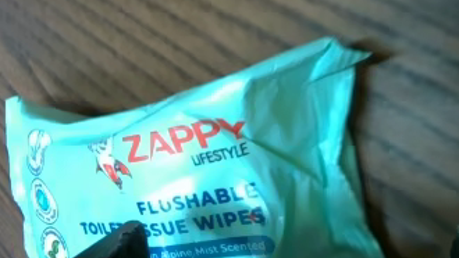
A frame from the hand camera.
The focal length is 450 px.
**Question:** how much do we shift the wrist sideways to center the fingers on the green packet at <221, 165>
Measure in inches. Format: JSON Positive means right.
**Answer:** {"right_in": -0.7}

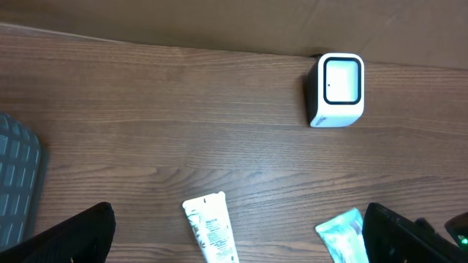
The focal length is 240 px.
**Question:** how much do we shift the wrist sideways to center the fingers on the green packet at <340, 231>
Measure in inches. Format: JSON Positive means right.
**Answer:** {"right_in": 7.3}

